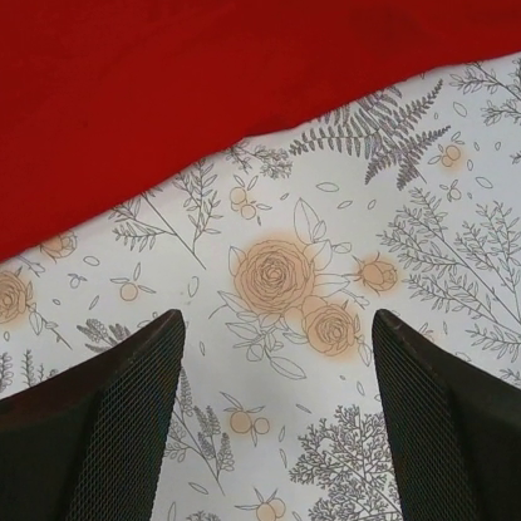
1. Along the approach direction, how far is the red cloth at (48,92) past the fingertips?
156 mm along the approach axis.
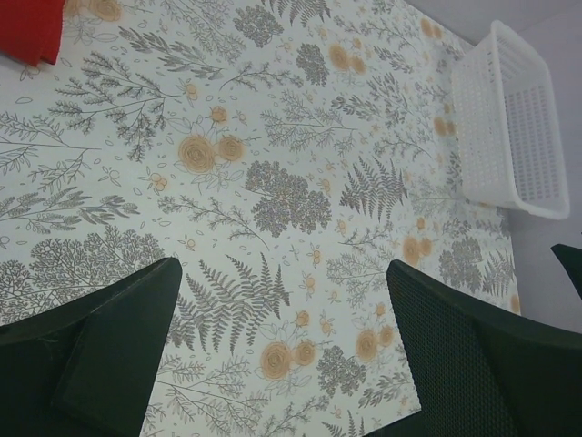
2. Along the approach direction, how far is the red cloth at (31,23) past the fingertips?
221 mm along the approach axis.
